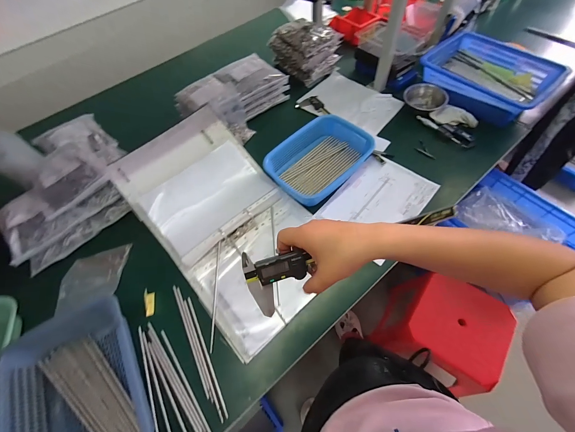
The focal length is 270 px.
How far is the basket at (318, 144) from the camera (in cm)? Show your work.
Endpoints: (284, 191), (356, 125)
Actual size ≈ 27.5 cm
Apparent size = √((356 - 284)² + (191 - 125)²) = 98 px
Distance = focal length · actual size / apparent size = 270 · 27.5 / 98 = 75.8 cm
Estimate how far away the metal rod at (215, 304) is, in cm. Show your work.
Endpoints: (219, 241), (211, 354)
Actual size ≈ 26.6 cm
Apparent size = √((219 - 211)² + (354 - 241)²) = 113 px
Distance = focal length · actual size / apparent size = 270 · 26.6 / 113 = 63.6 cm
